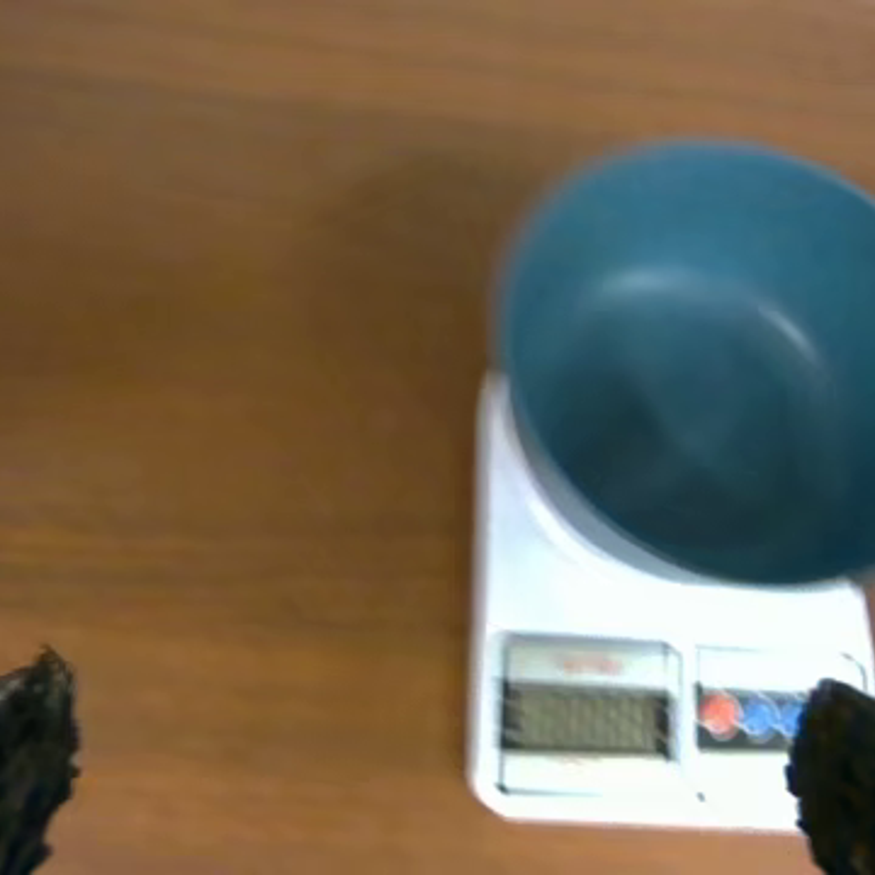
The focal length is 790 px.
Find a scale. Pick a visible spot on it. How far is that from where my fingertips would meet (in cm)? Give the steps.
Where the fingertips would meet: at (441, 718), depth ≈ 9.5 cm
Scale: at (645, 664), depth ≈ 29.6 cm
Ahead = object depth - fingertip depth = 29.6 - 9.5 = 20.1 cm
Right of the fingertips ≈ 7.5 cm
Down from the fingertips ≈ 5.1 cm
Distance = sqrt(ahead^2 + right^2 + down^2) = sqrt(20.1^2 + 7.5^2 + 5.1^2) = 22.1 cm
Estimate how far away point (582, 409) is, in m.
0.32
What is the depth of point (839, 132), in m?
0.45
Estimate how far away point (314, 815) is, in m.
0.28
